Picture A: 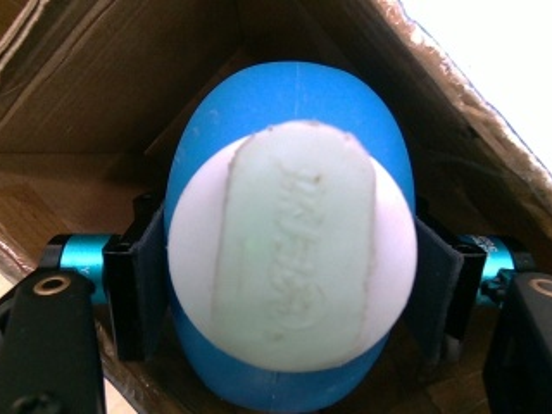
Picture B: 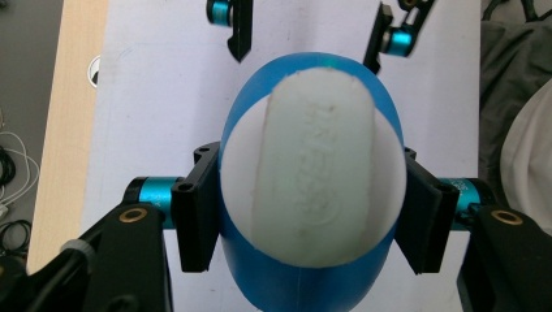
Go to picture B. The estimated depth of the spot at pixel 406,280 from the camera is thirty-three centimetres.
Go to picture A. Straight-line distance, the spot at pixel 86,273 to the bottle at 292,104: five centimetres.
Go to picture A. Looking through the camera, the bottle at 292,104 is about eight centimetres away.
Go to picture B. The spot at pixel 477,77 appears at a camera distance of thirty-four centimetres.
